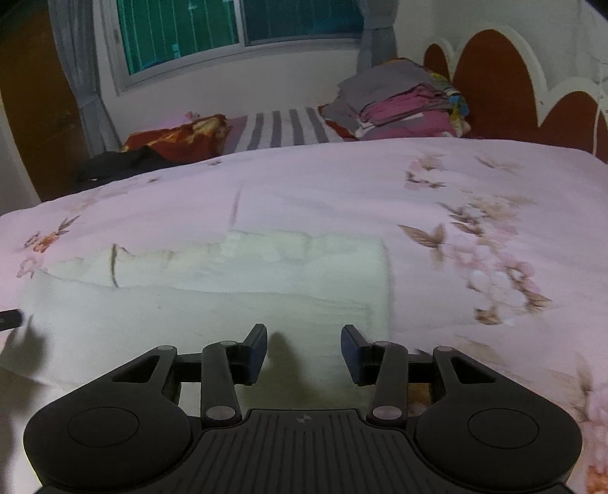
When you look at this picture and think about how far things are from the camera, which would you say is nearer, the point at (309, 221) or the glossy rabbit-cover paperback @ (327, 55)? Not in this picture.
Locate a cream cloth with one point. (213, 304)
Which is closer: the point at (84, 314), the point at (385, 409)? The point at (385, 409).
Which of the point at (105, 356) or the point at (337, 87) is the shorter distance from the camera? The point at (105, 356).
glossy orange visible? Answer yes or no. No.
